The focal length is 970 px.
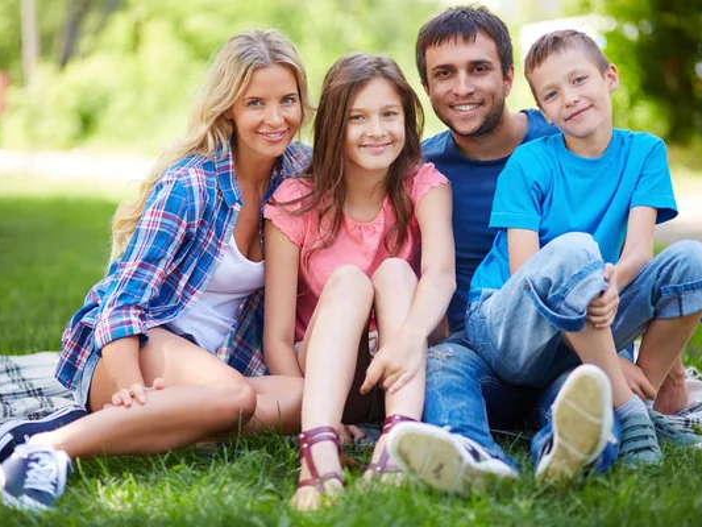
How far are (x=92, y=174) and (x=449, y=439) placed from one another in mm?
14708

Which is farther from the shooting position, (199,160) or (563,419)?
(199,160)

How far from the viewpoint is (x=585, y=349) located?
2548 mm

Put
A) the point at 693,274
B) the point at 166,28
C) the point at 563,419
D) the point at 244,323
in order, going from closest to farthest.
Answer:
1. the point at 563,419
2. the point at 693,274
3. the point at 244,323
4. the point at 166,28

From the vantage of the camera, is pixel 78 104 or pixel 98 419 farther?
pixel 78 104

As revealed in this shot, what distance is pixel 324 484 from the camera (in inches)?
91.4

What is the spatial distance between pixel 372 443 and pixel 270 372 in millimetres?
409

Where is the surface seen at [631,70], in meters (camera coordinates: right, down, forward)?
(3.39, -2.33, 11.76)

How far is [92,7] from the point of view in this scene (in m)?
26.0

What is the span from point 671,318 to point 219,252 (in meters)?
1.36

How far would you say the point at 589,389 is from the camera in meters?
2.13

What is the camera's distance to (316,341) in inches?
103

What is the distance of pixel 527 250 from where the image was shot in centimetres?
286

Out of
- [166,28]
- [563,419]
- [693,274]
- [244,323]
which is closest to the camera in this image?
[563,419]

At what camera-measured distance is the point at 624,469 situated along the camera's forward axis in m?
2.43

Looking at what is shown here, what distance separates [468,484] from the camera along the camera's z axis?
2.26 m

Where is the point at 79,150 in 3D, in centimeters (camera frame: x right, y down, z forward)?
(-559, -232, 2005)

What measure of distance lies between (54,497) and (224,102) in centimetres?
137

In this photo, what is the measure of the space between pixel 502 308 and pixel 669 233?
6.29m

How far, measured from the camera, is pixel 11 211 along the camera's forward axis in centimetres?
1148

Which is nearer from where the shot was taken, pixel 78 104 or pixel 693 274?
pixel 693 274

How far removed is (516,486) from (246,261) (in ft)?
3.99

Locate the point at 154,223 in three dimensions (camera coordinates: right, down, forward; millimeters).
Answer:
(-586, -120, 2905)
